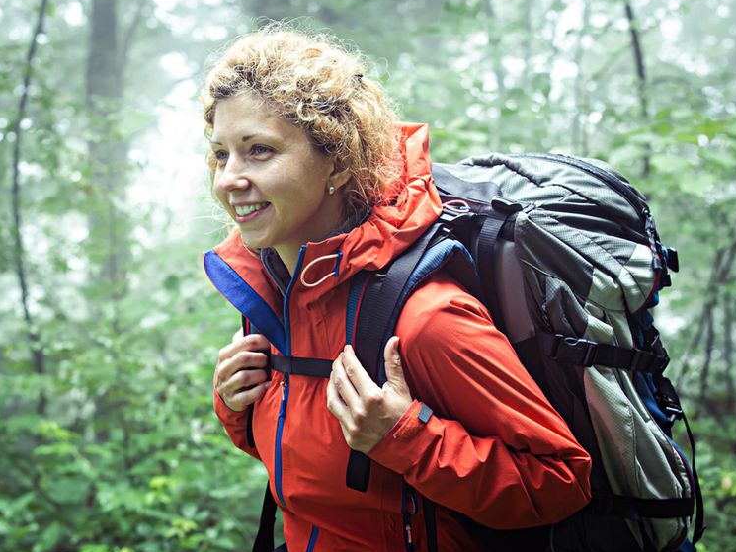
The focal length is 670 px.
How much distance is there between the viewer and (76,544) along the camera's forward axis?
4268 millimetres

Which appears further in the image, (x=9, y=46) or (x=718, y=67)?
(x=718, y=67)

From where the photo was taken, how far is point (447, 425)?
1530mm

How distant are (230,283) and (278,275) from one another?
142 millimetres

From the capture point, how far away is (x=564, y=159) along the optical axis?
1966 millimetres

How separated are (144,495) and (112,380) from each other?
0.93m

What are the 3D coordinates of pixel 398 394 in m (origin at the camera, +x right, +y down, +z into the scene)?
(0.07, 0.27, 1.53)

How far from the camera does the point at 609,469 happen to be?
1663 millimetres

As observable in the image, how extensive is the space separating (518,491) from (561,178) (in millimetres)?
846

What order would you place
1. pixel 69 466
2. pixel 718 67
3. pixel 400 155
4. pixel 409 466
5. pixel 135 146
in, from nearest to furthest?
pixel 409 466 → pixel 400 155 → pixel 69 466 → pixel 718 67 → pixel 135 146

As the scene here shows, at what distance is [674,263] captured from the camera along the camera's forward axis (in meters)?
1.91

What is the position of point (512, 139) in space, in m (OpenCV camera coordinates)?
(1.03, -0.98, 4.86)

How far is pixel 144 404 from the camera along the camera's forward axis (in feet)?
13.9

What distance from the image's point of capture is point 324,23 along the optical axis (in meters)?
10.5

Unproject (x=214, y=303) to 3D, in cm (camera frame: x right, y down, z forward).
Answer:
(-95, 17, 407)

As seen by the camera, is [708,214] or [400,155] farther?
[708,214]

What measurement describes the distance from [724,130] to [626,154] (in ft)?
1.53

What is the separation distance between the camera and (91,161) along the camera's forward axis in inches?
208

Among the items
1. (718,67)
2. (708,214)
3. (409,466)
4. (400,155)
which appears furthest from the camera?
(718,67)

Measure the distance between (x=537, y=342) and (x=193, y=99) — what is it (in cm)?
262

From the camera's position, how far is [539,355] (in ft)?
5.49

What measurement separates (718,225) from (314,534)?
4.14 m

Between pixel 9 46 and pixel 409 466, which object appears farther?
pixel 9 46
